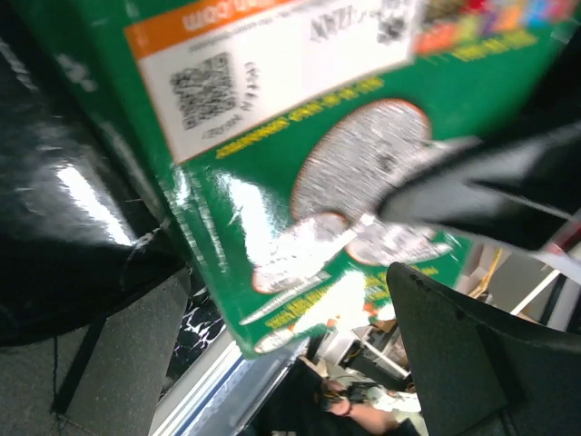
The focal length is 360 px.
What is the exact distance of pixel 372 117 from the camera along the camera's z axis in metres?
0.107

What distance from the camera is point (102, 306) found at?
9.3 cm

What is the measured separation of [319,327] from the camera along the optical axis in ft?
0.652

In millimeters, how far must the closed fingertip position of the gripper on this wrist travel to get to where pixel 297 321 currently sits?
49

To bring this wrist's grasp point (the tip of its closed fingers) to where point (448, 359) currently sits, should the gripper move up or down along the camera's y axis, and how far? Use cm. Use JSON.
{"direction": "down", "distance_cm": 1.7}

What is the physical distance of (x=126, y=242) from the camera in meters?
0.111

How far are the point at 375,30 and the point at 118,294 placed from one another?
0.328 ft

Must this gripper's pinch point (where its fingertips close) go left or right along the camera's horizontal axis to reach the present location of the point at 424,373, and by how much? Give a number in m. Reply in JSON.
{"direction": "right", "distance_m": 0.043}

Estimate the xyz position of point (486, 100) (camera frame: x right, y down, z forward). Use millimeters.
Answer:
(65, -41, 118)

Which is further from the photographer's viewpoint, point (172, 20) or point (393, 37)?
point (393, 37)

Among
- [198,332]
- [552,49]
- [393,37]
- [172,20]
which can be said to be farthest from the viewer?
[198,332]

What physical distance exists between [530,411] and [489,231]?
0.335 ft

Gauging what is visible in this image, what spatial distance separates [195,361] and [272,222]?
16.4 cm

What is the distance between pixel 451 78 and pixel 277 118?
0.057 metres

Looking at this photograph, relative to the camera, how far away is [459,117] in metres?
0.119

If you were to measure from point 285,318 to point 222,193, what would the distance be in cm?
9.5

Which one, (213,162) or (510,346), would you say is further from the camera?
(213,162)

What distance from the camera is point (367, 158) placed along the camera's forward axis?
11.9 centimetres

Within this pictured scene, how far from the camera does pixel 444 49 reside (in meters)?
0.098

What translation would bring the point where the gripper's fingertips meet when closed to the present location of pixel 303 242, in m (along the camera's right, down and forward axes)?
(0.006, -0.011, -0.011)

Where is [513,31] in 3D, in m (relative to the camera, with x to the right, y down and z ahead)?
(0.064, -0.055, 0.101)

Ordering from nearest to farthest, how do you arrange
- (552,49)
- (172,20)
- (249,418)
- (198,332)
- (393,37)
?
(172,20) → (393,37) → (552,49) → (198,332) → (249,418)

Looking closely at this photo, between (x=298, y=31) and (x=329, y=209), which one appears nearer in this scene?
(x=298, y=31)

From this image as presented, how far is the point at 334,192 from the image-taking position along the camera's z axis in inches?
4.92

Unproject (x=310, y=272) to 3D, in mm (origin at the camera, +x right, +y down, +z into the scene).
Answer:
(8, 23, 156)

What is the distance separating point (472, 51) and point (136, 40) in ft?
0.296

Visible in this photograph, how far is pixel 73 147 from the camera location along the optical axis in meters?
0.079
